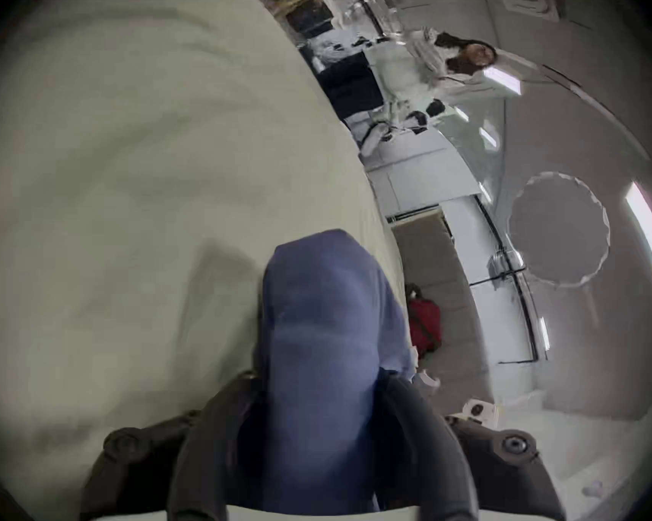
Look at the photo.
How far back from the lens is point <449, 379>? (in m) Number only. 0.78
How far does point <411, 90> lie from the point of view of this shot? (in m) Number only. 0.92
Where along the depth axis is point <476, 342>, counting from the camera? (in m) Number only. 0.81
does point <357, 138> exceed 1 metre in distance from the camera Yes
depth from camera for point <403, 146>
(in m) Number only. 3.30
